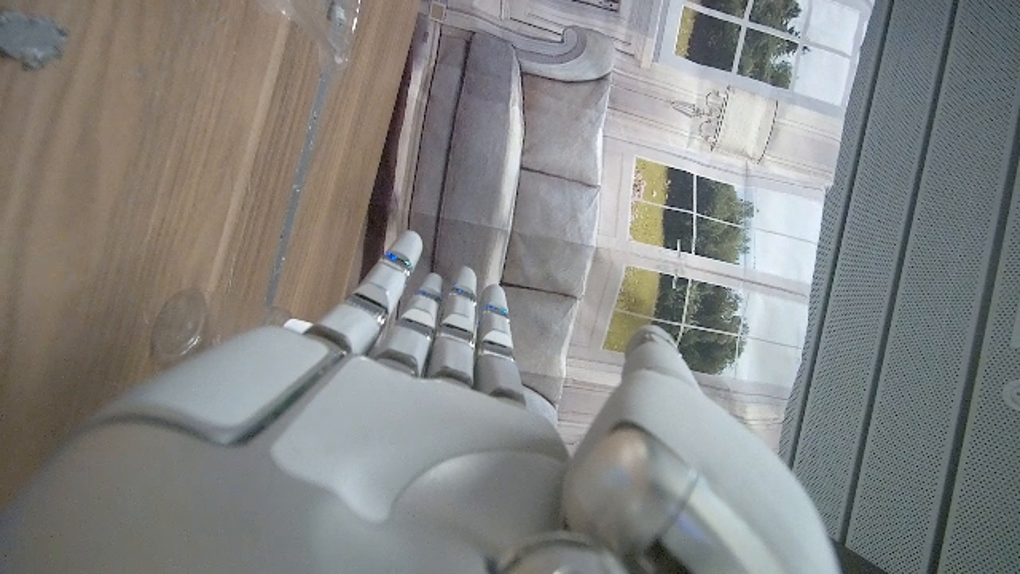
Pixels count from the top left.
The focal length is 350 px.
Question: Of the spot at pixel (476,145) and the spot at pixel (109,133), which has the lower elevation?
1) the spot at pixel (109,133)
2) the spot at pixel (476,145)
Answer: 1

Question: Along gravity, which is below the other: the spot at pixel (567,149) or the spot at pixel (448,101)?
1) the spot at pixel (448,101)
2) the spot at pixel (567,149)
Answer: 1

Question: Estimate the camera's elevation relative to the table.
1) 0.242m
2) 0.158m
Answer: 2

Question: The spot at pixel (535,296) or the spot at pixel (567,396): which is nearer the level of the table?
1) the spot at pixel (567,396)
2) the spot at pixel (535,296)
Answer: 2

